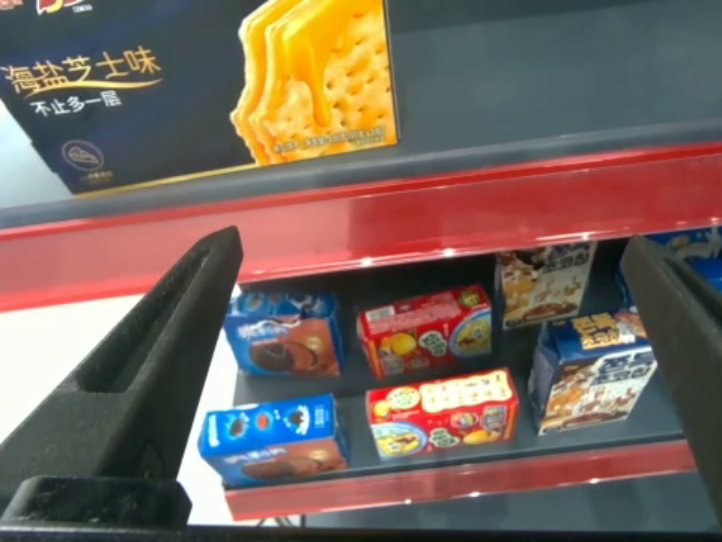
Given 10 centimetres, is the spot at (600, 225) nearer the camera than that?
No
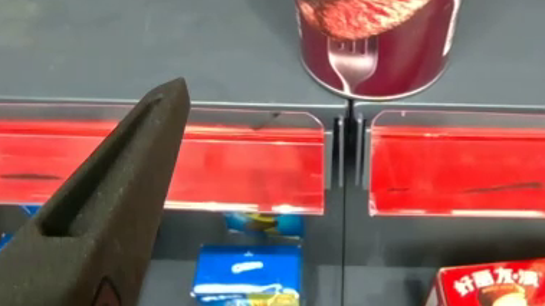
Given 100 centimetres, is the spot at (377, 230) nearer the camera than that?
Yes
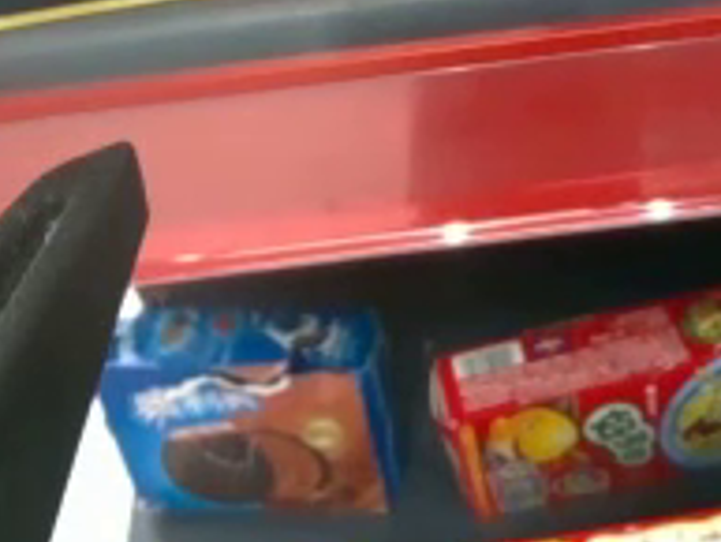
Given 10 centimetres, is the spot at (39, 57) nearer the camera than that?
No
